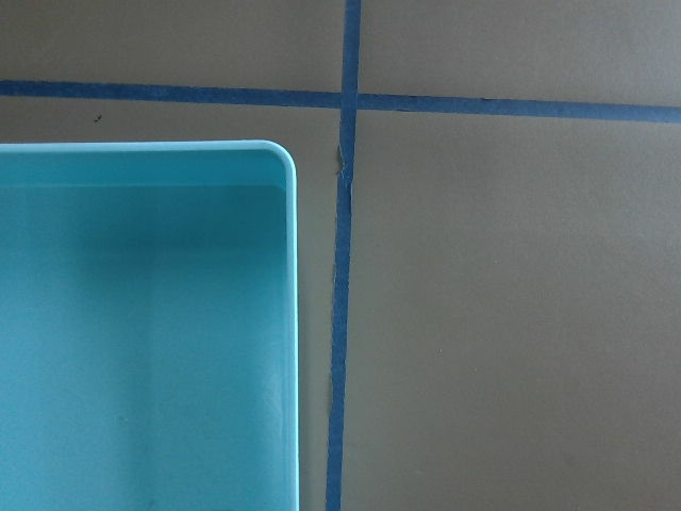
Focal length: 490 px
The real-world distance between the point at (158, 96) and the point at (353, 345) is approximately 20.7 centimetres.
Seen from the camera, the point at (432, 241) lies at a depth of 32.6 centimetres.
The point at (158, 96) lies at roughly 31.7 centimetres from the camera.
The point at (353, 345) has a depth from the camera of 32.9 centimetres.
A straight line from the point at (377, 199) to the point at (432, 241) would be 4.6 centimetres long.
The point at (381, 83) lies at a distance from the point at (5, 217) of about 25.8 centimetres.
